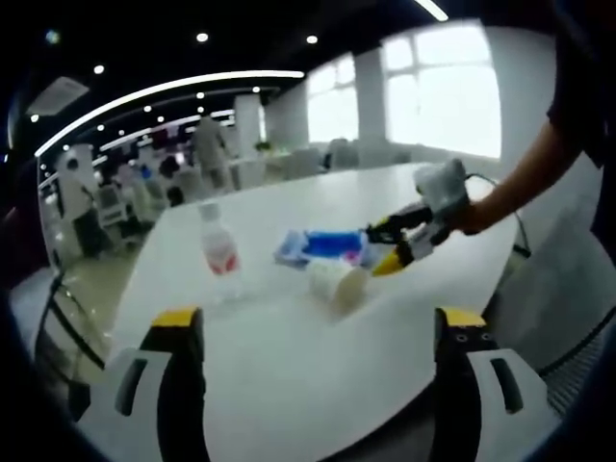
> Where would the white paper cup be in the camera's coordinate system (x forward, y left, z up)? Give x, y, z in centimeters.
(28.6, -3.1, -7.9)
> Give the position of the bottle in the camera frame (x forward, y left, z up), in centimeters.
(28.6, 14.7, -3.0)
